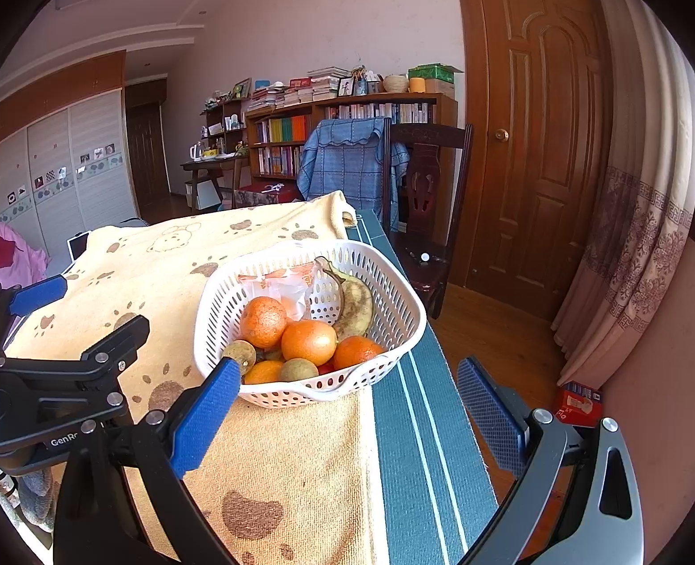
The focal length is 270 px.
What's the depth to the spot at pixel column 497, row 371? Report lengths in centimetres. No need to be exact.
Around 103 cm.
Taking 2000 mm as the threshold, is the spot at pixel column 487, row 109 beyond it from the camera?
No
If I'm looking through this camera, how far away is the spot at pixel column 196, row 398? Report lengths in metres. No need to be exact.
I'd estimate 0.08 m.
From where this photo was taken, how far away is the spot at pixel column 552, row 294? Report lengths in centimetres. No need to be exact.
Roughly 121 cm from the viewpoint.
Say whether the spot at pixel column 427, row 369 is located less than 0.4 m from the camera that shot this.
Yes
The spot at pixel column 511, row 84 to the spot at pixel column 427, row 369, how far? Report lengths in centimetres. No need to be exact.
Best guess: 146 cm.
